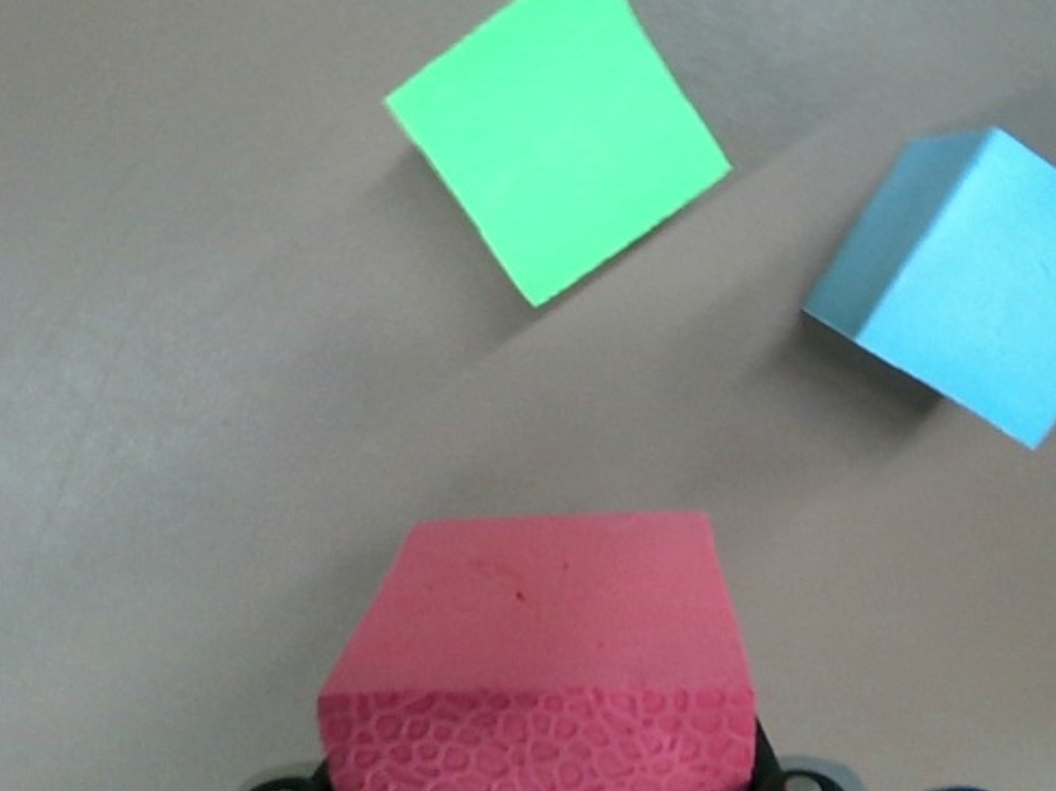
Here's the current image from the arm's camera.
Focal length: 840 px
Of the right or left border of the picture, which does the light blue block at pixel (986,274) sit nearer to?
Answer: right
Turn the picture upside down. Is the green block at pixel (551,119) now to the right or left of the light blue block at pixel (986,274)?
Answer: right
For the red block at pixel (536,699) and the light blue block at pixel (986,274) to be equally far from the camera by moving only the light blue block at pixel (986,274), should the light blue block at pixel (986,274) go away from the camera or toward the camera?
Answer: toward the camera
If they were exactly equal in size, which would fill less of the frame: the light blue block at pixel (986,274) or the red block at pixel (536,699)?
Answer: the light blue block
